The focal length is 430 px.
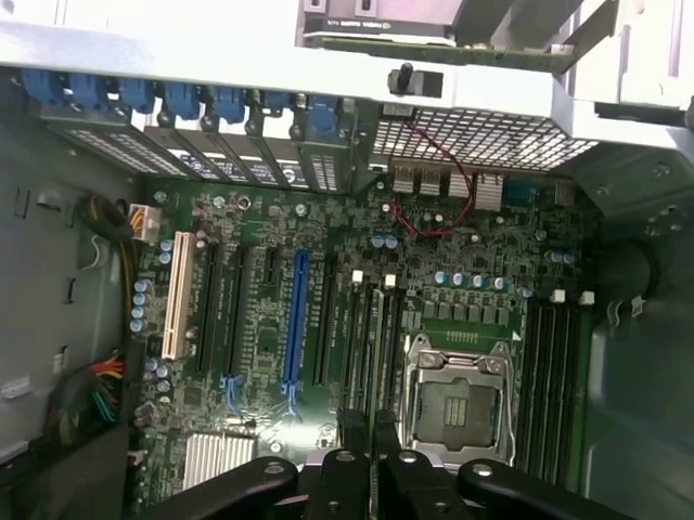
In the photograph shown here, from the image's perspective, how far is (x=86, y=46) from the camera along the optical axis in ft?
0.499

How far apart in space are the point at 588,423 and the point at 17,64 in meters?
0.368

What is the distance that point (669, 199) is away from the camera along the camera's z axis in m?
0.205

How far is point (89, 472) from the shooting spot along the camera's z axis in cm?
23.0

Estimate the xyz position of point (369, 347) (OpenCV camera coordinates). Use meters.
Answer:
(0.016, 0.057, 0.296)

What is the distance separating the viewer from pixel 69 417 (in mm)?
229

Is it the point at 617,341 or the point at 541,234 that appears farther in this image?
the point at 541,234

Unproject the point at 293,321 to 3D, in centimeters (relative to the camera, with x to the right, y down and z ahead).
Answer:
(-3.5, 3.8, 28.7)

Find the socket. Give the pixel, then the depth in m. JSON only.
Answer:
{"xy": [455, 406], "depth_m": 0.293}

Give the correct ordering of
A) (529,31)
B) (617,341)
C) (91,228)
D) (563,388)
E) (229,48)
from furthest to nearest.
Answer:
(529,31) > (563,388) > (617,341) > (91,228) > (229,48)

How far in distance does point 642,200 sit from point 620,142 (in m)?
0.068

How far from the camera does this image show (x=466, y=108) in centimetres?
15.3

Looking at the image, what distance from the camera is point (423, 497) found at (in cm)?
8.2

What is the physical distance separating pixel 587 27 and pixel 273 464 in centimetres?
26.2

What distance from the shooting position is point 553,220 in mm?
302

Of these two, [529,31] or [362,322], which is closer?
[362,322]

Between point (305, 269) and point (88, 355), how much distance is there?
0.145 m

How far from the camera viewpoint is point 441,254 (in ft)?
0.985
